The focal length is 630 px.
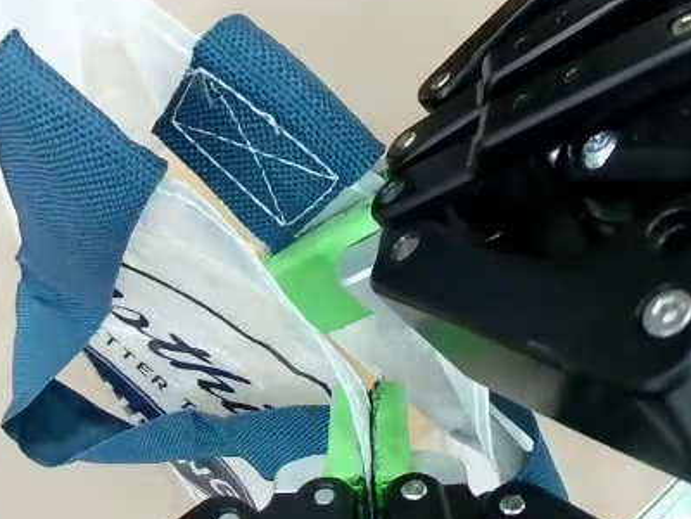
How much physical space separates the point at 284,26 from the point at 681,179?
365 millimetres

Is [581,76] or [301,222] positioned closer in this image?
[581,76]

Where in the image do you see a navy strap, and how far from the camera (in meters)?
[69, 206], 0.110 meters

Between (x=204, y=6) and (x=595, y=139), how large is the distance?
35.5 centimetres

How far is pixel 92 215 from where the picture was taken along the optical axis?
0.111m

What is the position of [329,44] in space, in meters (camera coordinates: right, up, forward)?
(-0.012, 0.143, 0.401)

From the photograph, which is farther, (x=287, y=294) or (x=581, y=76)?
(x=287, y=294)

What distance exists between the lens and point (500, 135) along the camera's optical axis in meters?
0.088

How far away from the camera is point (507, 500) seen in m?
0.102

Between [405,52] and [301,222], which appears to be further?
[405,52]

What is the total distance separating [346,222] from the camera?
11.5cm

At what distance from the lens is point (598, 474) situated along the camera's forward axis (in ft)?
1.492

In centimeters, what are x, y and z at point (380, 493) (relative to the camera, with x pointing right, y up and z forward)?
(0.6, -4.4, 11.1)

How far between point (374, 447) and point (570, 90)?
3.16 inches

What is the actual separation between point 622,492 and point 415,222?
472 mm

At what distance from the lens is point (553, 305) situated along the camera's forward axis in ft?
0.216

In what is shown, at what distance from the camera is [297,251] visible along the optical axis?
0.397 feet

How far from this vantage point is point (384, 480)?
114 millimetres
